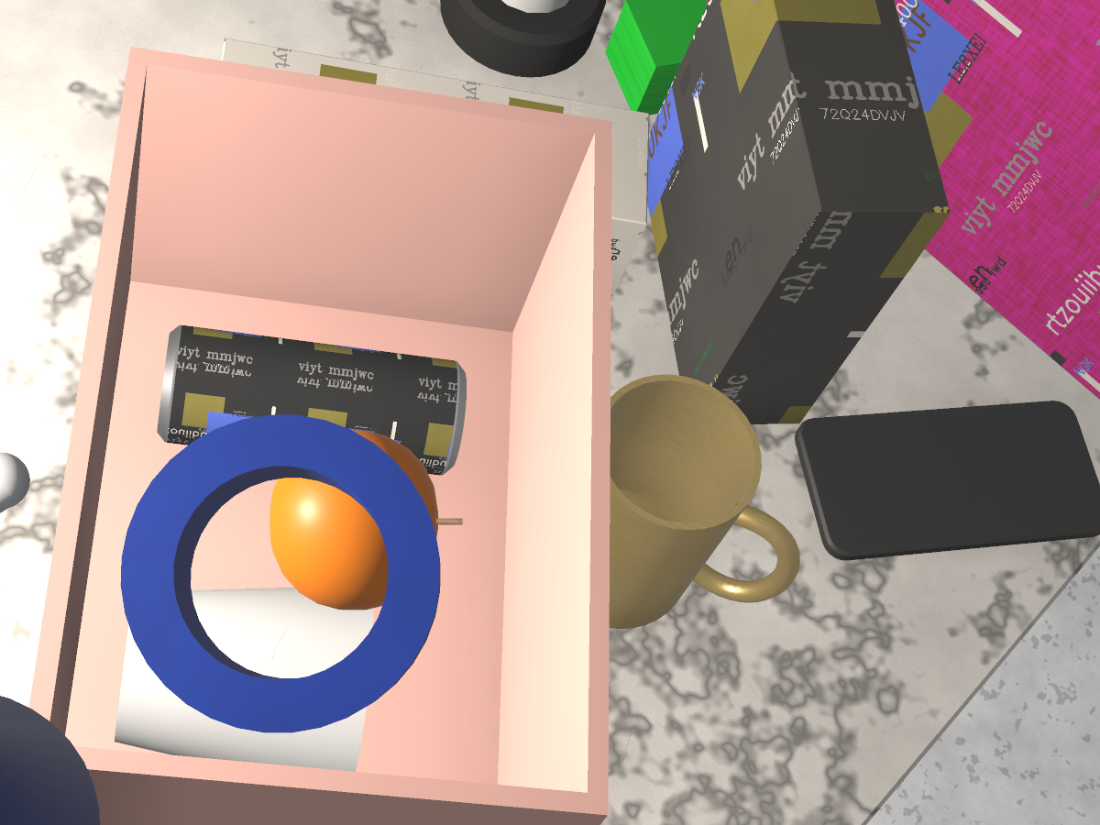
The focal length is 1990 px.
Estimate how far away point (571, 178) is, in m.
0.860
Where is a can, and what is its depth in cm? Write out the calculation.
Pixel: (313, 387)
Endpoints: (163, 382), (464, 420)
Size in pixels = √((464 - 163)² + (420 - 382)²) = 303 px
Actual size ≈ 13.3 cm
Distance from the camera = focal length × actual size / size in pixels = 1990 × 13.3 / 303 = 87.3 cm
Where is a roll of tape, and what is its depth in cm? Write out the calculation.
Pixel: (179, 531)
Endpoints: (121, 573), (439, 573)
Size in pixels = 439 - 121 = 318 px
Actual size ≈ 11.2 cm
Distance from the camera = focal length × actual size / size in pixels = 1990 × 11.2 / 318 = 70.1 cm
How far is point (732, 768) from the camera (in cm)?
89.5
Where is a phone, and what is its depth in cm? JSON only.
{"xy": [949, 478], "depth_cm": 98.5}
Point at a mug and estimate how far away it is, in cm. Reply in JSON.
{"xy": [683, 479], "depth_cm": 91.5}
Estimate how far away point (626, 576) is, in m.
0.865
